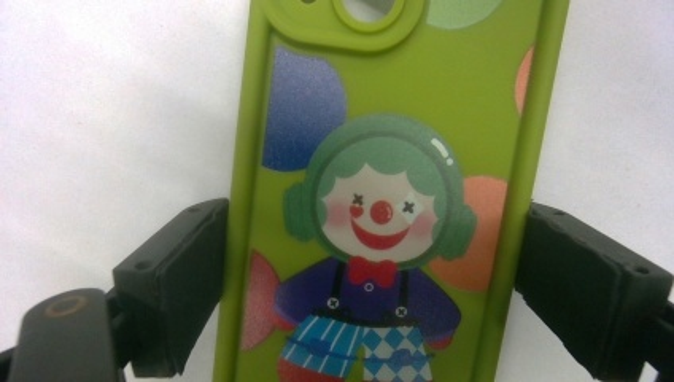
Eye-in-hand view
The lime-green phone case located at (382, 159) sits 7.7cm from the camera.
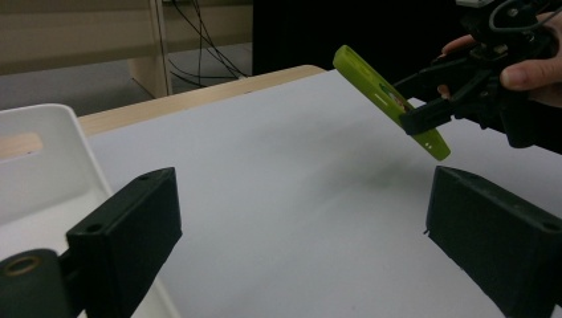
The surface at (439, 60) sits 32.6cm from the camera.
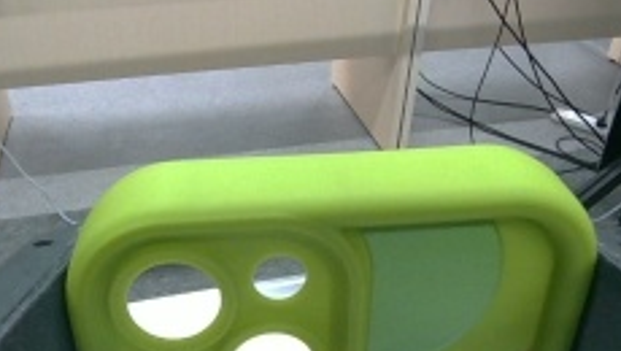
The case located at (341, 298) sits 8.3cm from the camera.
